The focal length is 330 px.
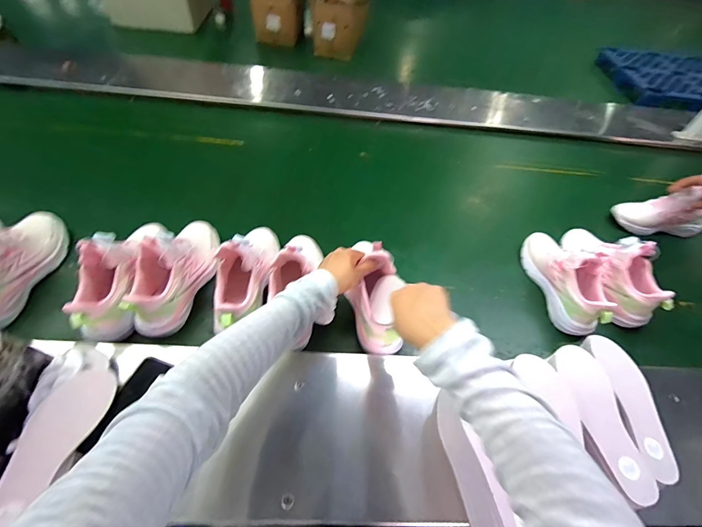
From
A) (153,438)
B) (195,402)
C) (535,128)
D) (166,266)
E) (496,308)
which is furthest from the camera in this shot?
(535,128)

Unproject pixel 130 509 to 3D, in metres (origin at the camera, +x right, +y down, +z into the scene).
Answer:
(-0.171, 0.191, 0.265)

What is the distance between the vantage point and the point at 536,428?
280 millimetres

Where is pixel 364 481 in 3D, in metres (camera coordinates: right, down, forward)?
(0.027, 0.416, 0.638)

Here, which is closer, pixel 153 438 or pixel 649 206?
pixel 153 438

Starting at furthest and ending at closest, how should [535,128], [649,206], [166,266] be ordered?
1. [535,128]
2. [649,206]
3. [166,266]

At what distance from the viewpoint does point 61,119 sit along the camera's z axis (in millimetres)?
1040

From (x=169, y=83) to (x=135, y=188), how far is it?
608 millimetres

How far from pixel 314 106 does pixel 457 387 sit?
941 mm

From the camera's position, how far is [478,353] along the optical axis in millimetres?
332

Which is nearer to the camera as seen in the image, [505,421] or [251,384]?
[505,421]

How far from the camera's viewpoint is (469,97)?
1.147m

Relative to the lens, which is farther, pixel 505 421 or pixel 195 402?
pixel 195 402

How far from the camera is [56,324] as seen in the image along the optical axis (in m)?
0.617

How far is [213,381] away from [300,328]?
14.6 cm

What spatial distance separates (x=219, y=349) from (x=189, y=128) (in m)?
0.890

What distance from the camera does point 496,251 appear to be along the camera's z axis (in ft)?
2.607

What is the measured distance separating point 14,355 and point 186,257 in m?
0.256

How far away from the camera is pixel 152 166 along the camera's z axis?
1032 millimetres

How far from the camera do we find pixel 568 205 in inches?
36.51

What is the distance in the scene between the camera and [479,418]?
1.016ft

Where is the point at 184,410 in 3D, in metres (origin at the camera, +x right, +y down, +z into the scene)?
(-0.168, 0.149, 0.343)

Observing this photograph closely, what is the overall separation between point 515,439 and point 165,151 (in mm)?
1149
